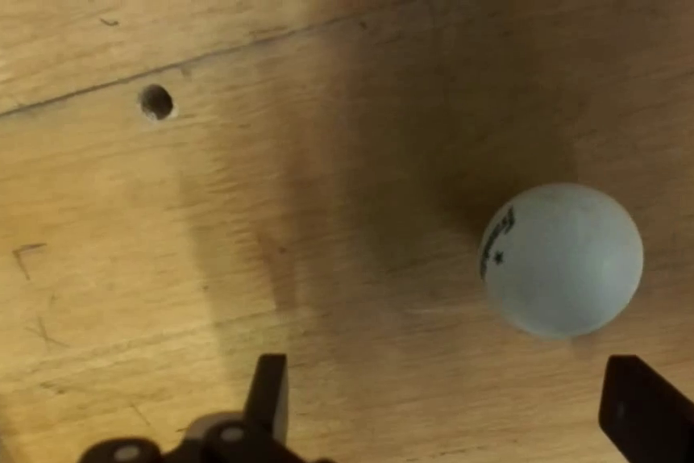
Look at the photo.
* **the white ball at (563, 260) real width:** 3.8 centimeters
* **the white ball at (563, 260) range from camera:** 13.6 centimeters
